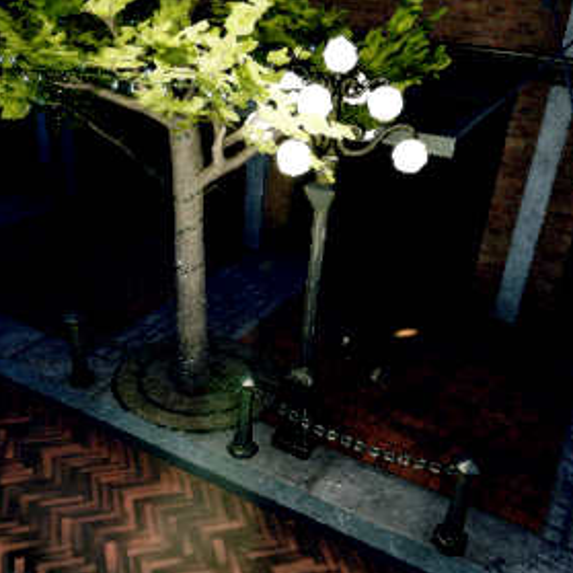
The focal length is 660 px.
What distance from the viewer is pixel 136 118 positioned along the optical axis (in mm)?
11227

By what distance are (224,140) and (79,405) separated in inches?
126

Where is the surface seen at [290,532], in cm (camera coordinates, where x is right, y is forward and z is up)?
(2, 557, -210)

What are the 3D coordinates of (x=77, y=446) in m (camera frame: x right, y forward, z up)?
(-2.04, 6.27, -1.56)

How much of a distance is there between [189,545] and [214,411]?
1.59 m

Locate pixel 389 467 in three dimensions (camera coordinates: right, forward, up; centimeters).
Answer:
(96, 624, -171)

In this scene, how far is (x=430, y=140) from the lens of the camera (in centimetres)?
583

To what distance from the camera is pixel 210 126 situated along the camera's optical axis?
10634 millimetres

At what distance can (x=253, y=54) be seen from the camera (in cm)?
521

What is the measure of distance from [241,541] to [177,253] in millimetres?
2710

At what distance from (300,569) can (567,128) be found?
5.84m

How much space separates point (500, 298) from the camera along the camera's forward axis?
901 cm

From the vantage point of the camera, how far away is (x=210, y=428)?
21.2 ft

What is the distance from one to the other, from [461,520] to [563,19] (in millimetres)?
5716

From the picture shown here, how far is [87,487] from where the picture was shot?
581cm

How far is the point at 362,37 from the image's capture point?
854 centimetres

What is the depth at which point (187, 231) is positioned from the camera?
246 inches
